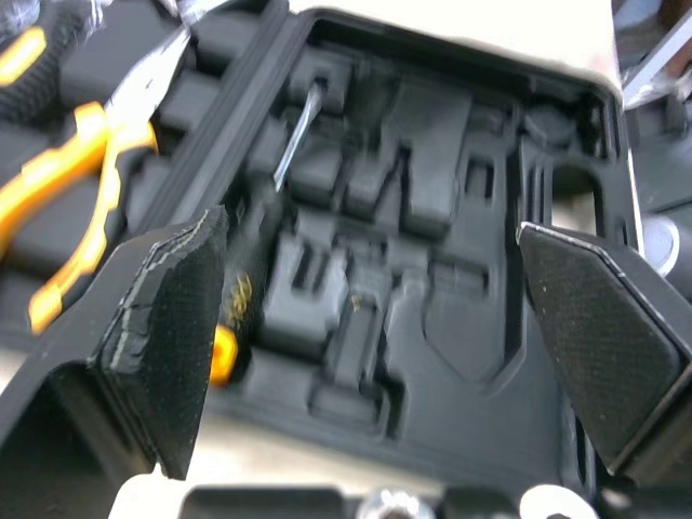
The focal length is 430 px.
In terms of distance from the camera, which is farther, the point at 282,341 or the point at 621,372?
the point at 282,341

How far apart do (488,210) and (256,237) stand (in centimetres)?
11.1

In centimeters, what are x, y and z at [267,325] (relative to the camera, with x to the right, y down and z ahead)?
(-2.8, 2.4, 15.4)

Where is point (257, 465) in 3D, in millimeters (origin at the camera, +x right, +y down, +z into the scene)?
(-30, 71, 145)

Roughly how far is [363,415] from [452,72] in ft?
0.668

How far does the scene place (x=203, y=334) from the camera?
0.265 feet

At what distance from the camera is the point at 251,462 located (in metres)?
0.146

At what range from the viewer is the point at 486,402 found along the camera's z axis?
0.495 feet

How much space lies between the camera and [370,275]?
0.594 feet

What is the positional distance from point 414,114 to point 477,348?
0.136 m

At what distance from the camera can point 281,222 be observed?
0.610 feet

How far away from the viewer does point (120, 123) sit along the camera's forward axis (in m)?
0.199

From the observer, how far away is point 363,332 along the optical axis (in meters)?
0.164

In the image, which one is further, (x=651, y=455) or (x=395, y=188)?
(x=395, y=188)

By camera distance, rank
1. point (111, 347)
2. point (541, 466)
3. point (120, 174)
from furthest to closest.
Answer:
point (120, 174) → point (541, 466) → point (111, 347)

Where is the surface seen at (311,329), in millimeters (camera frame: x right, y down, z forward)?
(-13, 26, 158)

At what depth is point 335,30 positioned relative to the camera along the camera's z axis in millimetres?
238

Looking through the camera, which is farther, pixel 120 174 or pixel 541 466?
pixel 120 174

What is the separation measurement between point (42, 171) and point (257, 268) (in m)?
0.107

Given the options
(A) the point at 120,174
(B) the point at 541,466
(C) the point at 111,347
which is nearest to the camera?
(C) the point at 111,347

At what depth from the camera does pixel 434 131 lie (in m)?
0.230

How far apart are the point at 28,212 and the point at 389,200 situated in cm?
15.7

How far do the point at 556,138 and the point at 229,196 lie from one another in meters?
0.185
